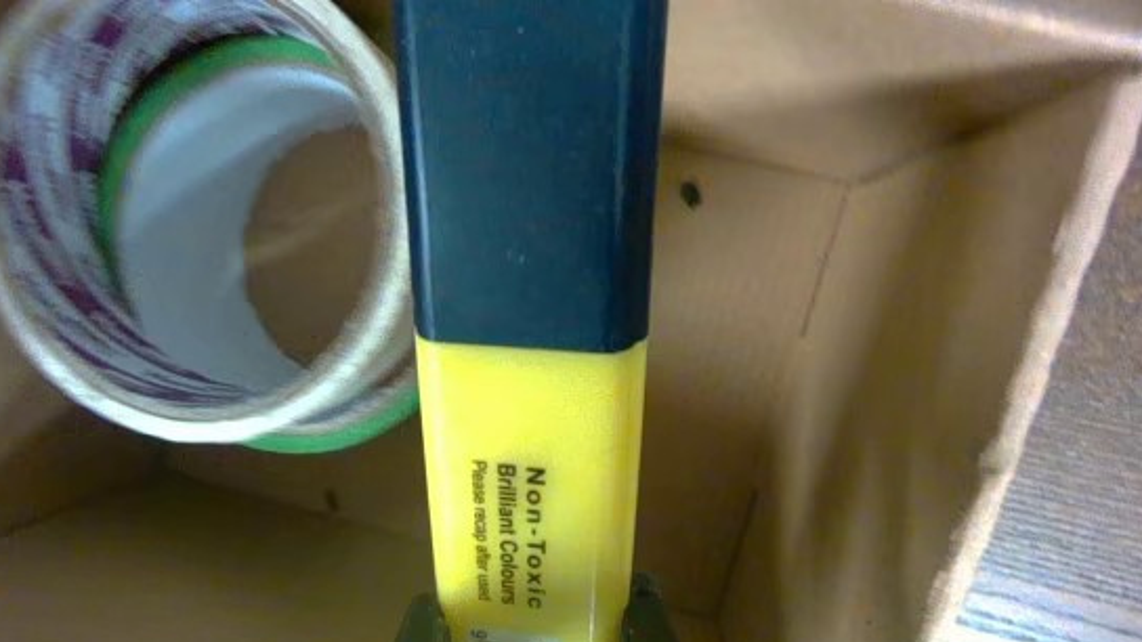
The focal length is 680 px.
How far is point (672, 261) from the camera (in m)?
0.191
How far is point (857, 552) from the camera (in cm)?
12.2
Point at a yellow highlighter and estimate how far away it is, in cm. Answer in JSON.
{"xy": [530, 72], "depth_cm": 5.8}
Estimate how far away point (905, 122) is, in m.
0.130
